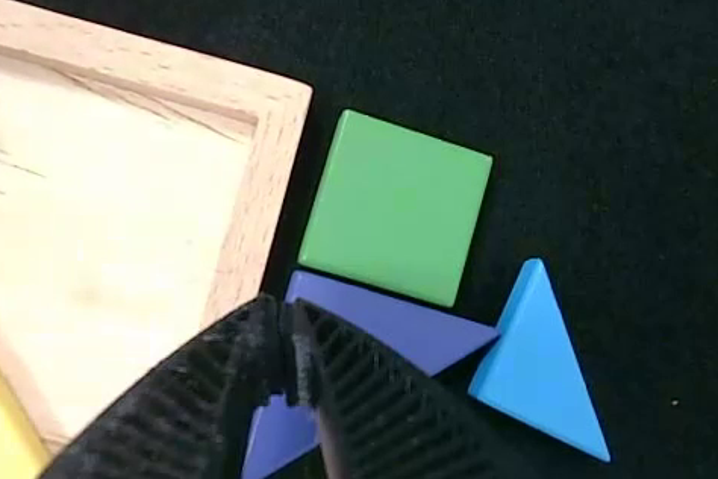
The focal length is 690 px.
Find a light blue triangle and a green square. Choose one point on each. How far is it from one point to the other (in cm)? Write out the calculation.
Light blue triangle: pixel (530, 379), depth: about 15.2 cm
Green square: pixel (399, 194), depth: about 15.0 cm
Offset across the image: about 5.0 cm
Depth offset = 15.2 - 15.0 = 0.2 cm
Straight-line distance = sqrt(offset across the image^2 + depth offset^2) = sqrt(5.0^2 + 0.2^2) = 5.0 cm
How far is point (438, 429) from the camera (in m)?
0.096
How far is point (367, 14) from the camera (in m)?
0.160
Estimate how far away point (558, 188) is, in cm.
16.4
